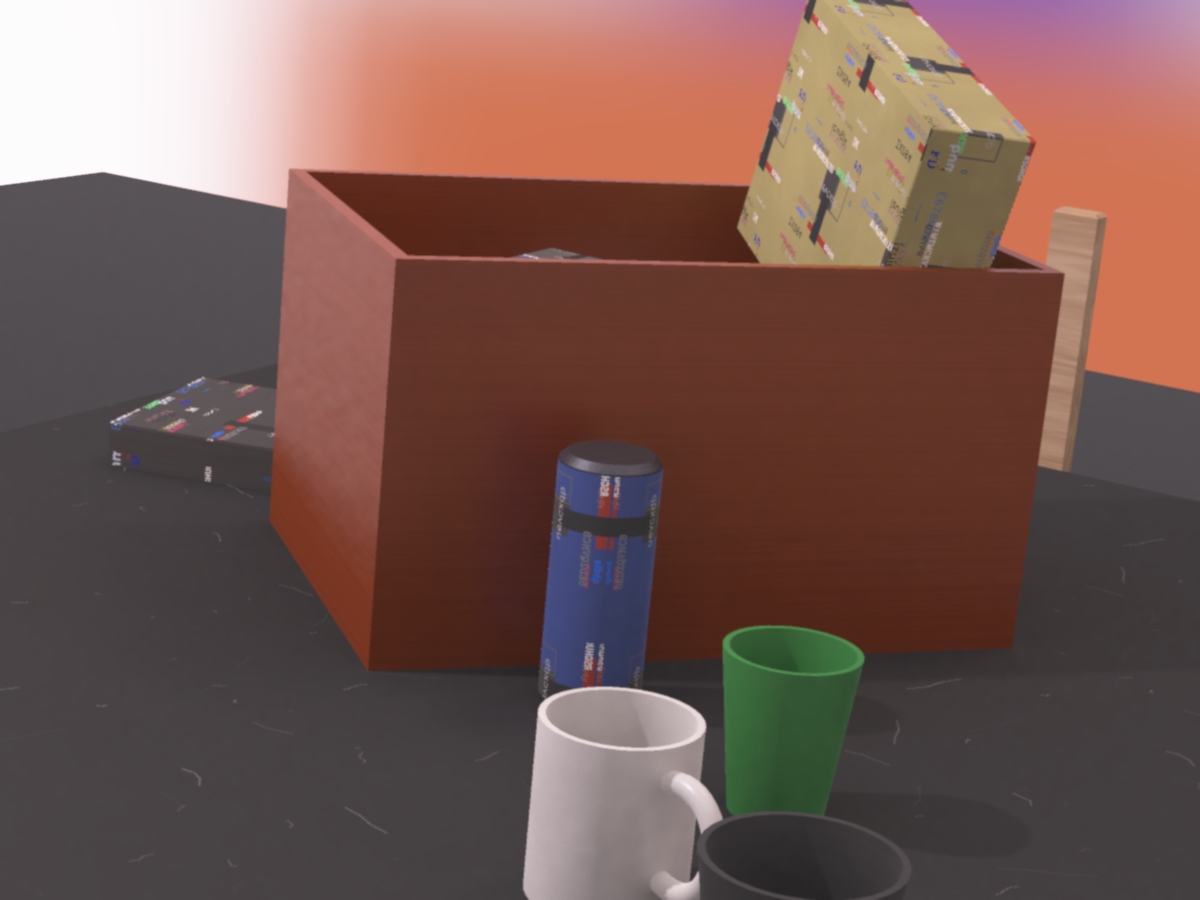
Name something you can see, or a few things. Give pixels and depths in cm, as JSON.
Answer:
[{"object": "mug", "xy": [616, 797], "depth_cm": 100.4}, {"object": "cup", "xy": [785, 716], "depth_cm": 111.0}]

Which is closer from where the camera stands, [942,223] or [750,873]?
[750,873]

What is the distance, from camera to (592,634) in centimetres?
123.0

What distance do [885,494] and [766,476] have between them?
0.241ft

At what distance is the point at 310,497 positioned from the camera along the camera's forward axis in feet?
4.62

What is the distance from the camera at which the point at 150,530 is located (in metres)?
1.48

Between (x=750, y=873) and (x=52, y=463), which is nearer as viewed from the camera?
(x=750, y=873)

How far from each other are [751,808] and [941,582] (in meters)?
0.29

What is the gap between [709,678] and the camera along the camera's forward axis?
1316 millimetres

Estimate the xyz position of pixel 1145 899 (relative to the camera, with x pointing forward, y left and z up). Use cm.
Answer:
(109.4, -24.4, -20.1)

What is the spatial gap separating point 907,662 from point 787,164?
0.31 metres

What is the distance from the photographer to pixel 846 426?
133.3cm

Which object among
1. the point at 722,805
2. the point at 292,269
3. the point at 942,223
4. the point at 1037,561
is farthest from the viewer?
the point at 1037,561

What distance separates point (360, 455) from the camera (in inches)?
51.00

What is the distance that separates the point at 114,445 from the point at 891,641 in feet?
1.77

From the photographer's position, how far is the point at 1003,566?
139.1cm

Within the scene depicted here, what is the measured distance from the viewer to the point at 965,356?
1.34 metres

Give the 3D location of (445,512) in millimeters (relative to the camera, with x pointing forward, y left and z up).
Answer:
(1271, 80, -32)
